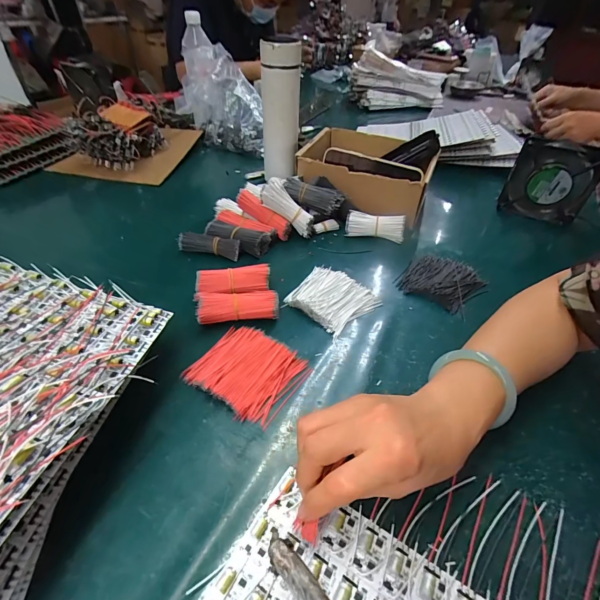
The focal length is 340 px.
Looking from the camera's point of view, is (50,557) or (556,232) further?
(556,232)

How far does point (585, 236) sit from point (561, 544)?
0.513 metres

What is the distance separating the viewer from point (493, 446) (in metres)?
0.295

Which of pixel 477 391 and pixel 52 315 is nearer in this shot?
pixel 477 391

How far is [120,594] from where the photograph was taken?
0.215m

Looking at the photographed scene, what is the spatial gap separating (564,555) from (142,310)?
0.392 m

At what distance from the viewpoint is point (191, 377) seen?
32.8 cm

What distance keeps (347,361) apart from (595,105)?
1.245 metres

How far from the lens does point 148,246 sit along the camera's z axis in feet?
1.646

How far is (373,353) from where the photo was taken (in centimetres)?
36.9

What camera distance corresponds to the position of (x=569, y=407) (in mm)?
325

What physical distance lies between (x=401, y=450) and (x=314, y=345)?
7.23 inches

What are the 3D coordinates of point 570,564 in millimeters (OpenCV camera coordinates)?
(191, 187, 237)

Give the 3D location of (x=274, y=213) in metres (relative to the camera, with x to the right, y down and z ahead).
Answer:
(-0.038, -0.130, 0.503)

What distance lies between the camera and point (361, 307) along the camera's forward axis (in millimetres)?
418

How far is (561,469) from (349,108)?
1.155 metres

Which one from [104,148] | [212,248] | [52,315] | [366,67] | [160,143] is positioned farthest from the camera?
[366,67]

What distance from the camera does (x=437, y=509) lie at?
0.255 metres

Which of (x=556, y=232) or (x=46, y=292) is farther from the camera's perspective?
(x=556, y=232)

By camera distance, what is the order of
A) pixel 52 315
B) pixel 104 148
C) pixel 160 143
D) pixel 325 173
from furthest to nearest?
pixel 160 143 > pixel 104 148 > pixel 325 173 > pixel 52 315

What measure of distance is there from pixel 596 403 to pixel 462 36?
1742mm

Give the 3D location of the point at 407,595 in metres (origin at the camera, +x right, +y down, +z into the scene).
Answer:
(0.070, 0.193, 0.220)

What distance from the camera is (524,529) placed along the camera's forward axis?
0.820 feet
